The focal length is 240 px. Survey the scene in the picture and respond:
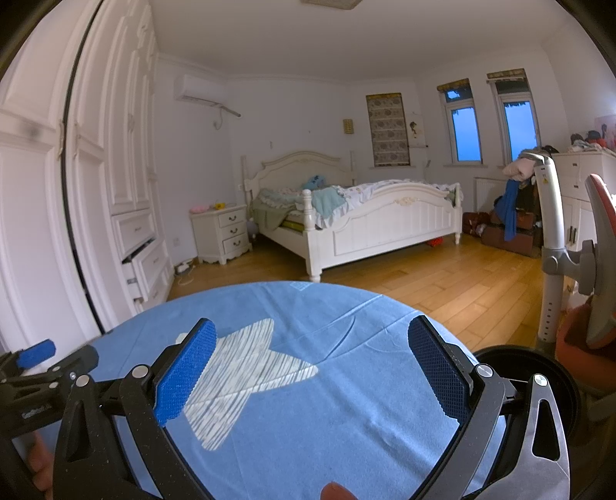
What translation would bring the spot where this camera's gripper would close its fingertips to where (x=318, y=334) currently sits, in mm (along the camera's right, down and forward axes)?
(11, 66, 177)

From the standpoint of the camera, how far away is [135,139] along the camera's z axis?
119.9cm

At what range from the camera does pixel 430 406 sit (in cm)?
16.2

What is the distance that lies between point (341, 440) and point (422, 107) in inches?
179.38

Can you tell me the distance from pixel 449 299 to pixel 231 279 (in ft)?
5.760

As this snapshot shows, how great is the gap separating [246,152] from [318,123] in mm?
1298

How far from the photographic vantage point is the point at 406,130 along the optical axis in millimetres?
3460

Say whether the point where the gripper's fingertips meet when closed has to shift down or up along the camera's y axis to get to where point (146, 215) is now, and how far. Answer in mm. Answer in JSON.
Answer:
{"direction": "up", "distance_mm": 347}

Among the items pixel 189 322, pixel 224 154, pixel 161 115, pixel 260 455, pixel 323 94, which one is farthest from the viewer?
pixel 323 94

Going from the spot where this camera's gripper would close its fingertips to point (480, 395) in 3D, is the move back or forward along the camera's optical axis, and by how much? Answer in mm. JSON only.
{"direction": "back", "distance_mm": 80}

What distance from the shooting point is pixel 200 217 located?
2.428m

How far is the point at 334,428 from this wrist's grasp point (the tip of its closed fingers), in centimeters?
11.8

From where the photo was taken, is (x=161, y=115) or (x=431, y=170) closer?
(x=161, y=115)

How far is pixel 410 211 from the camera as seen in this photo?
1.939 meters

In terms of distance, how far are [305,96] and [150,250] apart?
11.107 feet

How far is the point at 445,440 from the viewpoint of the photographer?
12.2 centimetres

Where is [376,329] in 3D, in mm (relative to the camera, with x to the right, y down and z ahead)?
(87, 94, 289)

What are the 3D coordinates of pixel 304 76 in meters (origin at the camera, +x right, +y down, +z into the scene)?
(-0.075, -2.994, 3.124)

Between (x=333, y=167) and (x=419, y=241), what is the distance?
7.098ft

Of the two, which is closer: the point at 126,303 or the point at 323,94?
the point at 126,303

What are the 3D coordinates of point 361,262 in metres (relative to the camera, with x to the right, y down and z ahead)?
(0.480, 0.044, 2.135)

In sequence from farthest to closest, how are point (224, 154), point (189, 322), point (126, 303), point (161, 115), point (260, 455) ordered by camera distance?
point (224, 154), point (161, 115), point (126, 303), point (189, 322), point (260, 455)

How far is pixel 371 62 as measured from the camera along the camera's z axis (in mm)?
2720

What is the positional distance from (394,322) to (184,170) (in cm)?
277.6

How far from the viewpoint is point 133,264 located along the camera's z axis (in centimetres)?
94.3

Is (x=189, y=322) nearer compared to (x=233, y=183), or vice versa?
(x=189, y=322)

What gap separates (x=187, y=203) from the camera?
7.998ft
